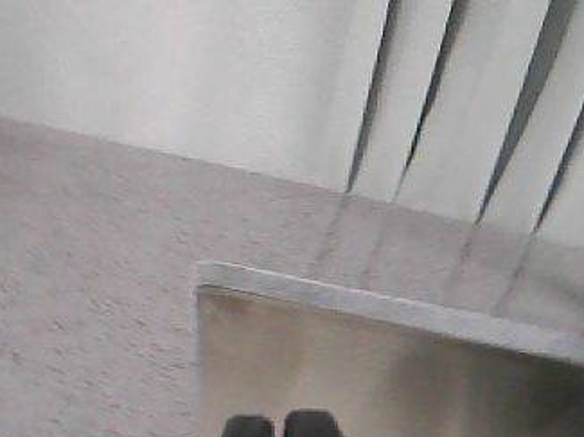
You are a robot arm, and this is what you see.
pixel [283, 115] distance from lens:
639 mm
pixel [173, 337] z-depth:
392 mm
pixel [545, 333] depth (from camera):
529 mm
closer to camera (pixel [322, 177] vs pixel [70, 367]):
pixel [70, 367]
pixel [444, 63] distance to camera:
641 mm
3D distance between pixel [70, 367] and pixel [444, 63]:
393 mm
